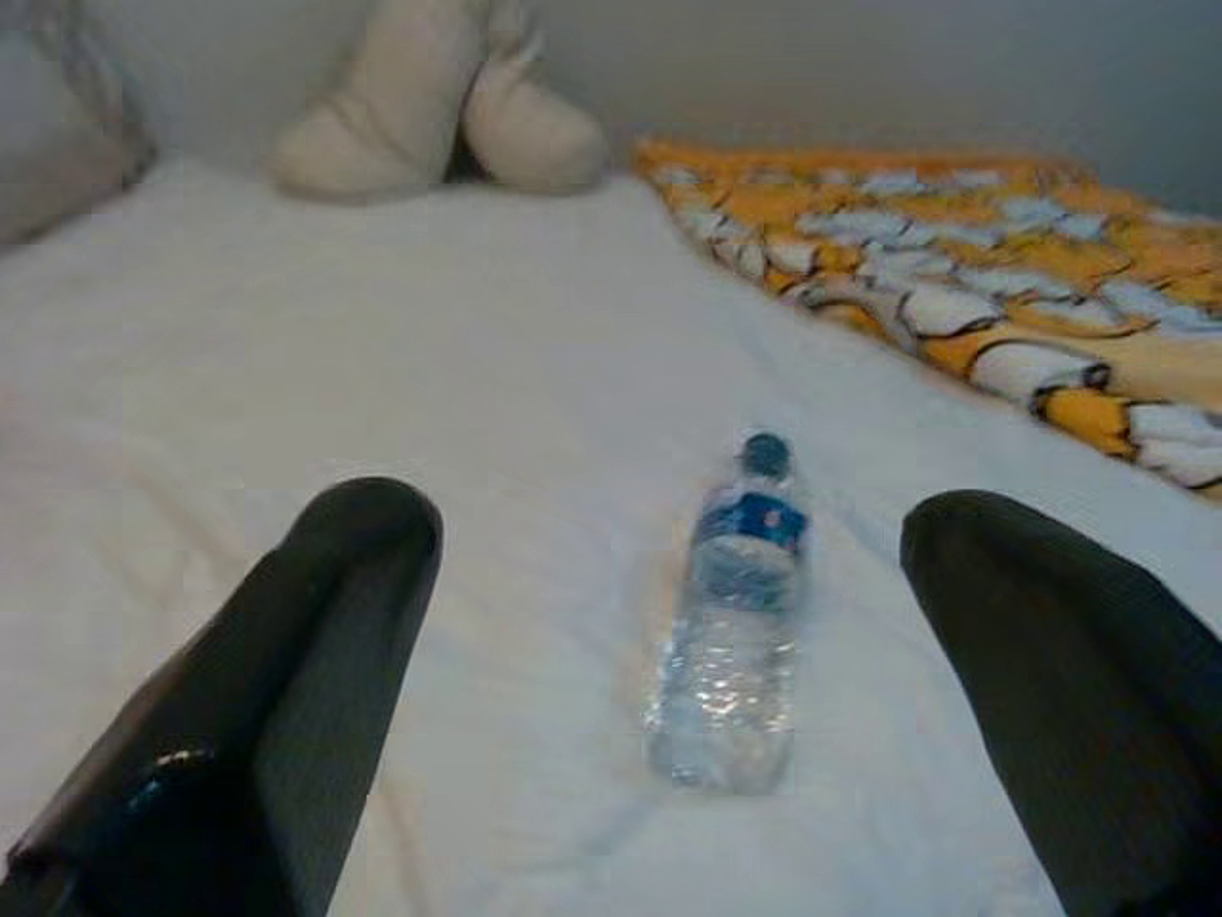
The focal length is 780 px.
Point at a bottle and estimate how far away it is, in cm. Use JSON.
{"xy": [730, 610], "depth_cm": 39.1}
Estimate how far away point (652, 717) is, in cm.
34.9
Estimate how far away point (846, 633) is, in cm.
39.2
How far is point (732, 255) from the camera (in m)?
0.86
